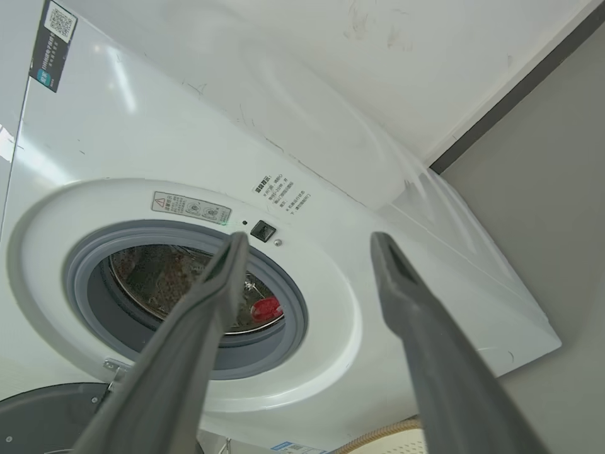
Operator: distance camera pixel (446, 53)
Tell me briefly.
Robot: Maybe 72.9 cm.
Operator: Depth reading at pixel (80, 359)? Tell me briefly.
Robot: Approximately 51.3 cm.
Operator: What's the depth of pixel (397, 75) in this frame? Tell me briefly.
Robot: Estimated at 76.6 cm.
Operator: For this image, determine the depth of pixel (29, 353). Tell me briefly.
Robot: Roughly 49.7 cm.
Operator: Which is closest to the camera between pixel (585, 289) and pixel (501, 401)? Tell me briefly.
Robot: Pixel (501, 401), by the look of it.
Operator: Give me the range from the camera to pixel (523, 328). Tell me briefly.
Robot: 41.2 cm or so.
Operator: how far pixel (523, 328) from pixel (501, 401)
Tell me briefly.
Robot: Estimated: 45.6 cm.
